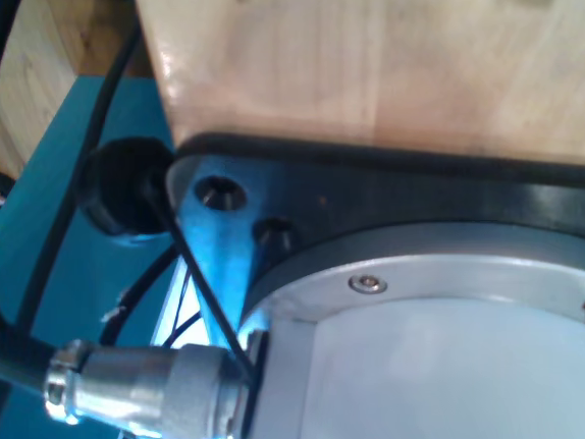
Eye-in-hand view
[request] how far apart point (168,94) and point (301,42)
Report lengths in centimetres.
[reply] 2.9
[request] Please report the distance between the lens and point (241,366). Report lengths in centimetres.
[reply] 14.4
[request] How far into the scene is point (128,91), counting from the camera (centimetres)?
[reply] 119.3
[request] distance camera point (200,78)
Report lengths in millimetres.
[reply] 113
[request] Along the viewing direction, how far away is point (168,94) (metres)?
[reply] 0.117
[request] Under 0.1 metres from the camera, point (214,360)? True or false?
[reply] False.
